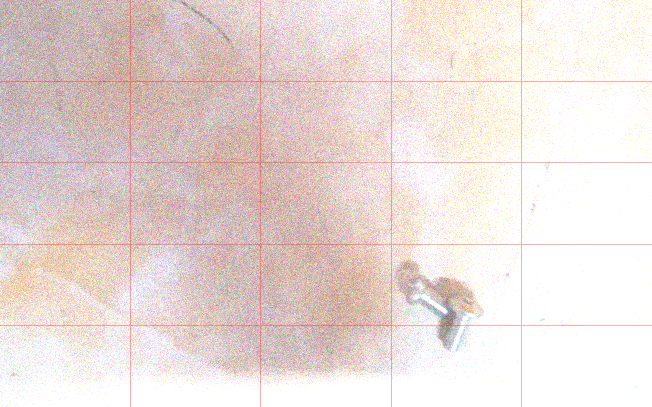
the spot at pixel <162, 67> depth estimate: 14.0 centimetres
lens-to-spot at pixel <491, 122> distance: 13.4 centimetres
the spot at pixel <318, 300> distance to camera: 13.6 centimetres
